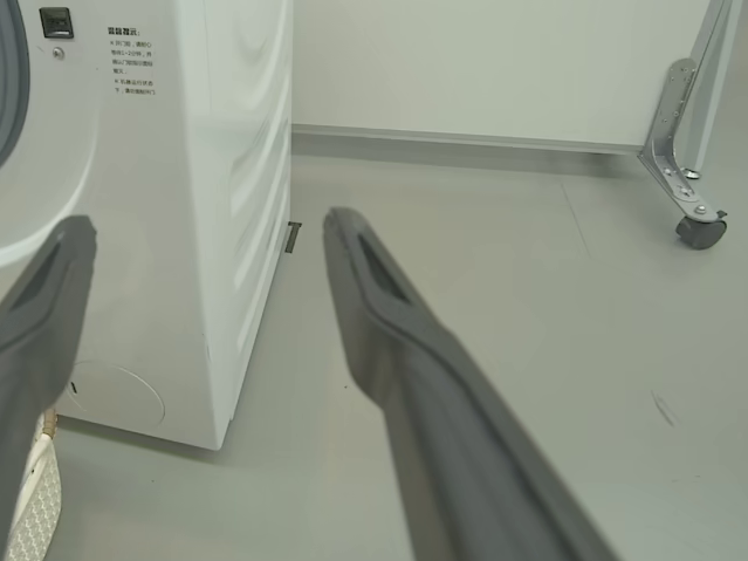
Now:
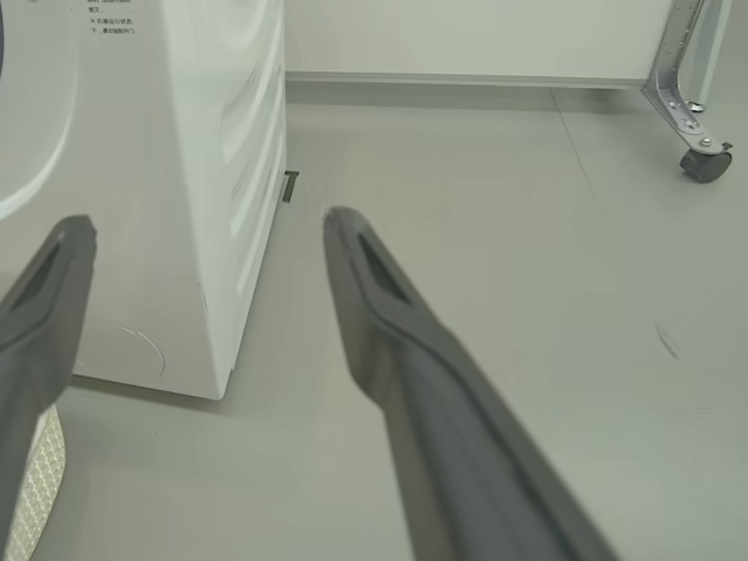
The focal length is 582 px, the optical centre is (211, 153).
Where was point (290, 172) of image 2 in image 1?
[293, 223]
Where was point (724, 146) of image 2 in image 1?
[718, 214]
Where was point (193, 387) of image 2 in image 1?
[192, 436]
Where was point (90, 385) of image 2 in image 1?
[89, 430]
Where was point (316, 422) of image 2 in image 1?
[312, 477]
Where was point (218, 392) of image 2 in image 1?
[216, 443]
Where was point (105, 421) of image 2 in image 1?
[103, 467]
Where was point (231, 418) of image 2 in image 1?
[229, 469]
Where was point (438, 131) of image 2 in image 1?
[438, 188]
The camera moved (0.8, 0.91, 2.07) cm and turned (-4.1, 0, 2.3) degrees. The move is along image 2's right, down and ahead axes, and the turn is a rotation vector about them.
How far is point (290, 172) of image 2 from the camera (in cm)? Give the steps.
Same point in image 1: (293, 223)
Lens distortion: small
Without the rotation = (293, 223) rotated by (4.1, 0, -2.3) degrees = (294, 178)
Parallax in y = 178 − 172 = 6 px, too small to triangulate
Estimated depth ≈ 95.7 cm
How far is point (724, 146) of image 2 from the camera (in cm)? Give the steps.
Same point in image 1: (718, 214)
Lens distortion: too large to triangulate
Estimated depth ≈ 83.2 cm
